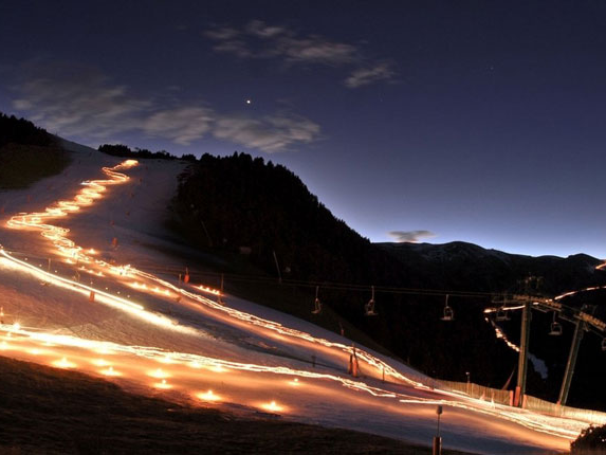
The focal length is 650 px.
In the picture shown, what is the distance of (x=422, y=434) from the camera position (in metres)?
14.2

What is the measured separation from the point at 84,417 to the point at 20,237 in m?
28.2

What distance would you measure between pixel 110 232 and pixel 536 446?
1355 inches

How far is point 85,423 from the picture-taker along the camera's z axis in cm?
952

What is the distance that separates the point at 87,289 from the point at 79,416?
51.8 feet

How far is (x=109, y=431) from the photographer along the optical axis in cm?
933

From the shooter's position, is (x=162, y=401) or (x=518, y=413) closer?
(x=162, y=401)

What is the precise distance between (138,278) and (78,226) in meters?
14.0

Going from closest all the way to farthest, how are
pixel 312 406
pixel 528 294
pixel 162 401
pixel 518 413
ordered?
pixel 162 401
pixel 312 406
pixel 518 413
pixel 528 294

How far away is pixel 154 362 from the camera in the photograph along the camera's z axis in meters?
17.8

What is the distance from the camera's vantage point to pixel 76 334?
751 inches

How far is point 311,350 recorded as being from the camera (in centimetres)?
2928

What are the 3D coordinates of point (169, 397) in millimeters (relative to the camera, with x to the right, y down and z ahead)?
(-2695, 3434, 13146)

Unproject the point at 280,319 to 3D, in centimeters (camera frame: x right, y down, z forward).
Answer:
(-124, 511, 3621)

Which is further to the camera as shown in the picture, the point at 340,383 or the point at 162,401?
the point at 340,383

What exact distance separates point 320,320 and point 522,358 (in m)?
16.0

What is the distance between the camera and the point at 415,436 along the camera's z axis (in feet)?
45.1

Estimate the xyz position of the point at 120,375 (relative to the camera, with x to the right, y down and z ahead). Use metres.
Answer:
(-4.15, 3.35, 14.75)

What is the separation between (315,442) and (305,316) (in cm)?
3214

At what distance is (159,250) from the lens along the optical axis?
44.1 meters

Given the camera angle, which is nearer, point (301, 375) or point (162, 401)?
point (162, 401)

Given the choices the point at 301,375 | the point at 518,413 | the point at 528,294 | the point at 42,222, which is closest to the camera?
the point at 301,375

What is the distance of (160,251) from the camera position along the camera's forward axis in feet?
144
